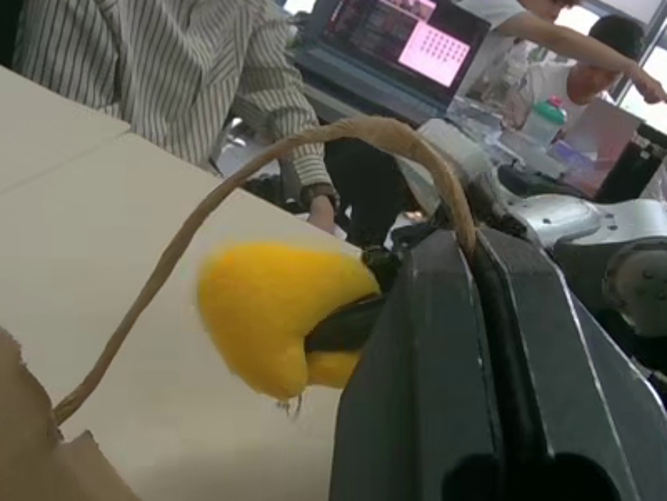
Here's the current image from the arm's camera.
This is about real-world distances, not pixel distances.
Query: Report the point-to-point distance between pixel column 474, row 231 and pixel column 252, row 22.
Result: 102.1 cm.
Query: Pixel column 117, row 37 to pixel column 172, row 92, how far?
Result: 11.7 cm.
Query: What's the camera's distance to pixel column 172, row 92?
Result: 96.6 cm.
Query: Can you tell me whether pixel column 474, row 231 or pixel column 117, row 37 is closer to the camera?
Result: Pixel column 474, row 231.
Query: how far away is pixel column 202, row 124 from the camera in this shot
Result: 100.7 cm.
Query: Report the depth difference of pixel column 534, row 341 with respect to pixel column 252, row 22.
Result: -96.7 cm.
